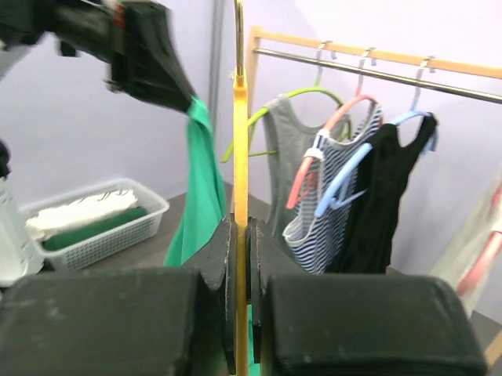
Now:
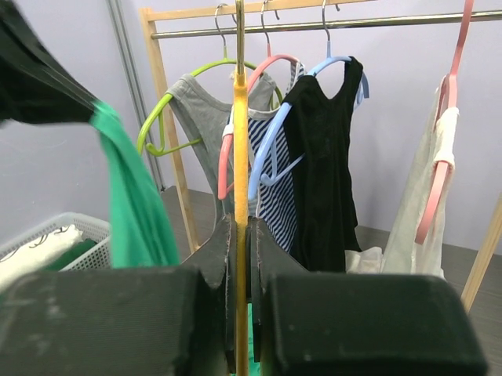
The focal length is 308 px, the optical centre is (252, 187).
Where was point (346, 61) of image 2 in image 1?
[425, 116]
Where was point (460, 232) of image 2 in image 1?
[490, 302]
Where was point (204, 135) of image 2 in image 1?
[281, 149]
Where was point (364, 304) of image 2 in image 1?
on the gripper
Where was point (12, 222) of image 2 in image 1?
[84, 175]
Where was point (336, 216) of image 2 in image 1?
[377, 251]
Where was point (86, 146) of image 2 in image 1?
[159, 125]
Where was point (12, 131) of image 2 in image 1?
[108, 98]
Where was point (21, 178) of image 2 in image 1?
[101, 140]
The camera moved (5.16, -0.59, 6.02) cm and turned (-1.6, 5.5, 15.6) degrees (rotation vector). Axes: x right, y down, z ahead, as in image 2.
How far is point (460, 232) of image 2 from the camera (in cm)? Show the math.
Same point in image 1: (490, 302)
Lens distortion: small
With the camera's turn undone = (490, 302) rotated by (1.6, -5.5, -15.6) degrees = (464, 226)
Parallax in y = 226 - 232 = -6 px, too small to triangulate
Depth: about 78.9 cm
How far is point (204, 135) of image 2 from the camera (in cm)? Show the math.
Same point in image 1: (281, 149)
Lens distortion: small
With the camera's turn undone = (281, 149) rotated by (1.6, -5.5, -15.6) degrees = (239, 138)
Parallax in x = 239 - 204 = 35 px
Pixels from centre = 239 - 252 = -13 px
Depth = (focal length * move right - pixels from centre * move ahead) / parallax = (308 * 5.16 - (-13) * 6.02) / 35 = (1589.28 - (-78.26)) / 35 = 1667.54 / 35 = 47.6 cm
